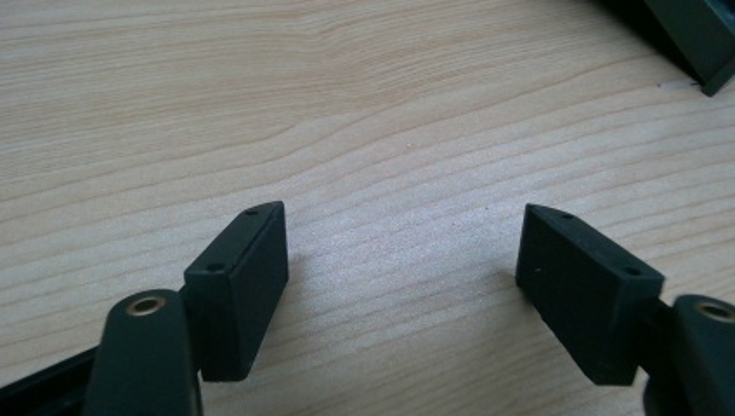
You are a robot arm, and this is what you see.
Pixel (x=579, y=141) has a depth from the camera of 0.136 m.
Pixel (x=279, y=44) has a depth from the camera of 0.159 m.
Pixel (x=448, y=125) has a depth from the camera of 0.139 m.
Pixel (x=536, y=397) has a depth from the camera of 0.096 m.
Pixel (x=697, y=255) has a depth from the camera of 0.115 m.
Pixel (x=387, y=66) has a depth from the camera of 0.153 m.
